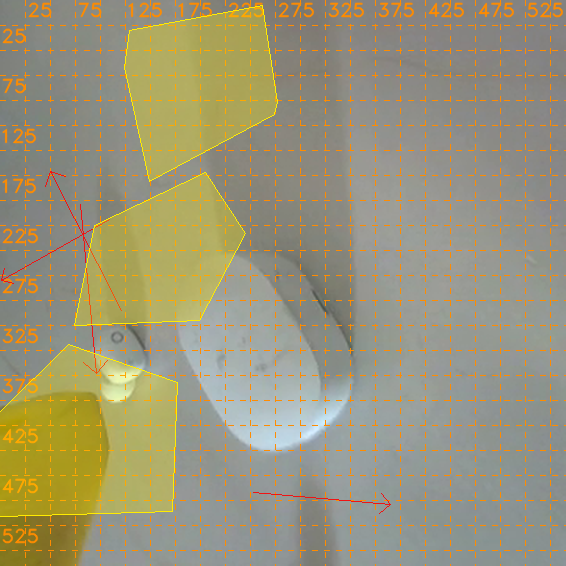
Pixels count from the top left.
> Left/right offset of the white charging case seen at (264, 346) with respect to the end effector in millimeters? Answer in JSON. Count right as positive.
{"right_mm": -31}
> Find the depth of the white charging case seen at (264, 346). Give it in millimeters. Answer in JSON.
{"value_mm": 180}
